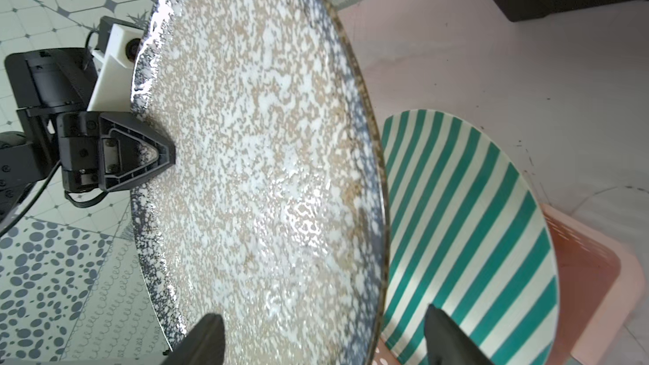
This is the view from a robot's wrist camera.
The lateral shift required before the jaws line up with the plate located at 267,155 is 3cm left.
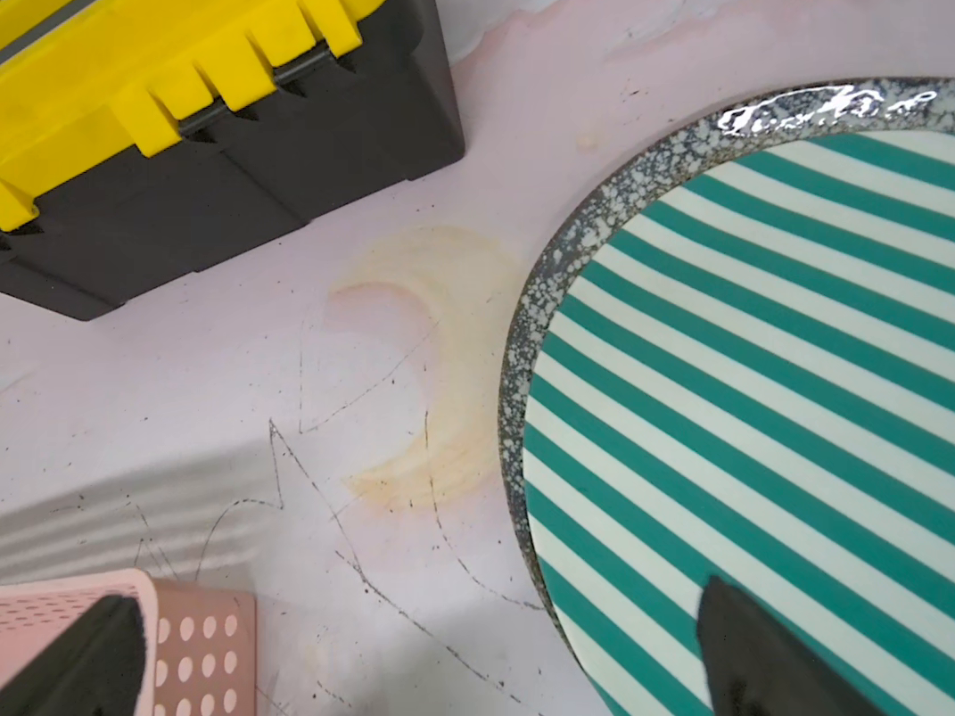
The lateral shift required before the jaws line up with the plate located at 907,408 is 18cm right.
